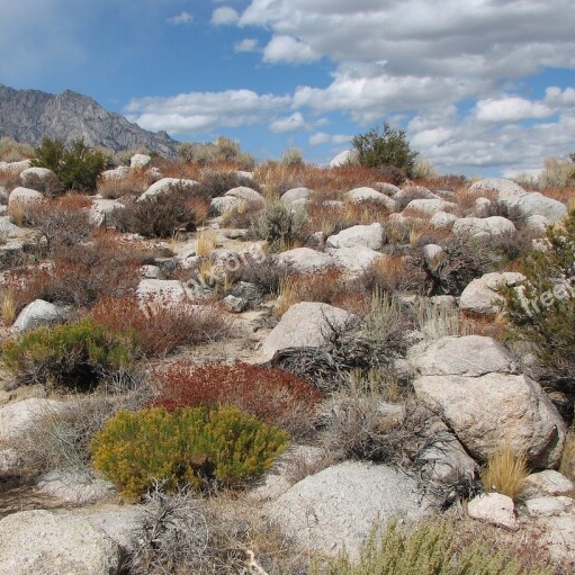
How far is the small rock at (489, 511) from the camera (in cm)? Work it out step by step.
Opposite edges: (466, 507), (517, 523)
True span ≈ 36.7 cm
Span in the image = sqrt((517 - 466)^2 + (523 - 507)^2) = 53 px
Focal length ≈ 650 px
Depth = focal length * true span / span in the image = 650 * 36.7 / 53 = 450.1 cm
